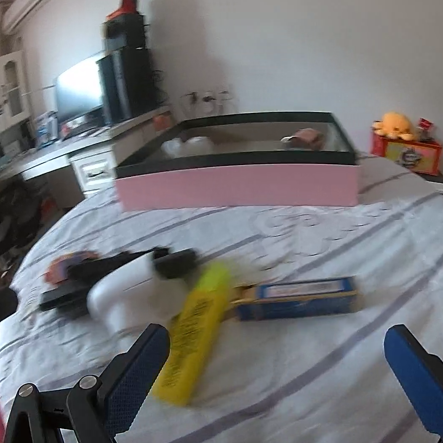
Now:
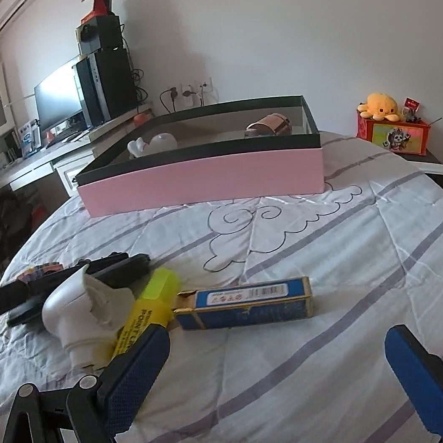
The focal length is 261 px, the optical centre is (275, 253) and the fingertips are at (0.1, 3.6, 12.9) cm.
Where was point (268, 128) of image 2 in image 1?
[304, 142]
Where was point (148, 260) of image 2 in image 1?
[196, 255]
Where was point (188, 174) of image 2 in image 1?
[227, 178]
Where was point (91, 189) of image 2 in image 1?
[128, 183]
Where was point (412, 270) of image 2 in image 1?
[436, 276]
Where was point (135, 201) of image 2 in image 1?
[173, 199]
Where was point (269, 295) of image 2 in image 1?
[324, 289]
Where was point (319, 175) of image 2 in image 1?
[353, 190]
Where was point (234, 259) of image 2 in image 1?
[282, 259]
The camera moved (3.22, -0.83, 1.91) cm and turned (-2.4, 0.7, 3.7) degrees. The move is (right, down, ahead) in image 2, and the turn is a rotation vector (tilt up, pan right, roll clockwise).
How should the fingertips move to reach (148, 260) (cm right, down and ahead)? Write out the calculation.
Match in image 1: (196, 255)
Lens distortion: too large to triangulate
Depth by eye ≈ 17.7 cm
Right of the camera ≈ -9.4 cm
Down from the camera ≈ 0.5 cm
From the fingertips = (right, down, depth) − fingertips = (-9.4, 0.5, 17.7) − (0.1, 3.6, 12.9) = (-9.5, -3.1, 4.8) cm
Between the fingers? no
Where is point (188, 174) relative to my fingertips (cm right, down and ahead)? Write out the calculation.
Match in image 1: (227, 178)
Lens distortion: too large to triangulate
Depth by eye ≈ 23.0 cm
Right of the camera ≈ -8.3 cm
Down from the camera ≈ -7.6 cm
From the fingertips = (right, down, depth) − fingertips = (-8.3, -7.6, 23.0) − (0.1, 3.6, 12.9) = (-8.4, -11.2, 10.1) cm
Between the fingers? no
